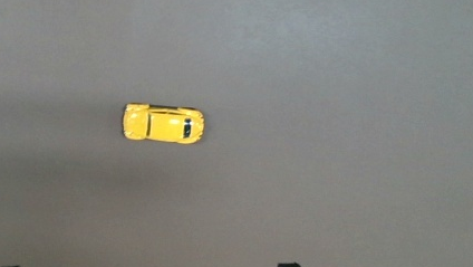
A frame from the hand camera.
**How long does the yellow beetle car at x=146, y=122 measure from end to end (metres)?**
0.10 m

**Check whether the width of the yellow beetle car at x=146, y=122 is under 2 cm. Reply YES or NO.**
NO

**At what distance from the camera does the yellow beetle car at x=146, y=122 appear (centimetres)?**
55 cm

